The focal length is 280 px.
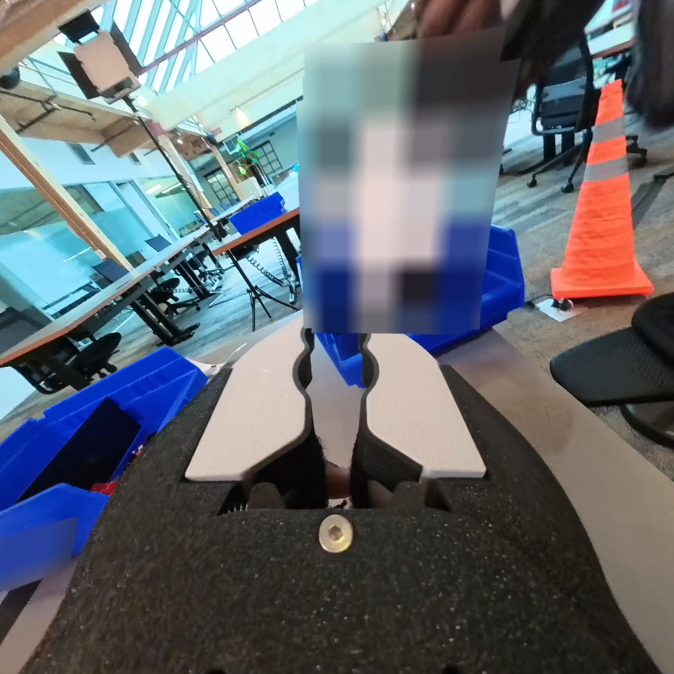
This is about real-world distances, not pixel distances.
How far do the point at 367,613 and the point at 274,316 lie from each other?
2.560m

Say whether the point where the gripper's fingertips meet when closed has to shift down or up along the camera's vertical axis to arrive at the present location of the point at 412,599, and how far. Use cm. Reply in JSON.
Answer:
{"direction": "down", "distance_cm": 4.8}

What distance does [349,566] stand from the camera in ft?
0.150

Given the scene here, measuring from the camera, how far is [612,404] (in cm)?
25.3

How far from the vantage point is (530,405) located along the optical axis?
23.4cm

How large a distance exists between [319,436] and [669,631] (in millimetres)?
246

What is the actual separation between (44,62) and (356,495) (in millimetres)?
6866

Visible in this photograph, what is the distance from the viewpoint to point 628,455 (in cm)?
18.2

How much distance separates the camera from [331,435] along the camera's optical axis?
29.7 centimetres

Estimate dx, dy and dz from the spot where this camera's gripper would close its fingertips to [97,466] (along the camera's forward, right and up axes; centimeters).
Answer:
(23.5, -32.2, -18.2)

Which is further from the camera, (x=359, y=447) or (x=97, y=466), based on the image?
(x=97, y=466)

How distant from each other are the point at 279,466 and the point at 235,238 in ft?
5.500

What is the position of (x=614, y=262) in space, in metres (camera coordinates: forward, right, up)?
(1.081, 1.062, 0.286)

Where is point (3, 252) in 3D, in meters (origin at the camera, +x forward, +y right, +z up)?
(3.946, -4.652, 1.178)

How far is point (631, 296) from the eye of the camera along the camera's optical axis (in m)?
1.125

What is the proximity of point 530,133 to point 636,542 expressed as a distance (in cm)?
490.5

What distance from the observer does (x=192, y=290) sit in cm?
425.2

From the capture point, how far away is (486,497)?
58 millimetres

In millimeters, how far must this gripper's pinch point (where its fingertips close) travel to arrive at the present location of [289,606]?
114

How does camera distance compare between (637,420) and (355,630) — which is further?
(637,420)

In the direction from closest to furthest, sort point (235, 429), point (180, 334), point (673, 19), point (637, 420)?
point (235, 429) → point (673, 19) → point (637, 420) → point (180, 334)

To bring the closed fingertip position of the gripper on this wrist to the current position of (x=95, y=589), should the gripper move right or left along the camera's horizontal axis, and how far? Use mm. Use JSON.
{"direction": "left", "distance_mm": 40}

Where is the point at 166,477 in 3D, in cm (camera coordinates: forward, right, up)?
(6.3, -3.8, -3.1)

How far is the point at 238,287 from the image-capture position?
3837mm

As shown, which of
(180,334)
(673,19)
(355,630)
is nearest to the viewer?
(355,630)

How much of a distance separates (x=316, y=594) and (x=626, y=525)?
21.3 centimetres

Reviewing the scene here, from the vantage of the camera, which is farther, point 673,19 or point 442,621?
point 673,19
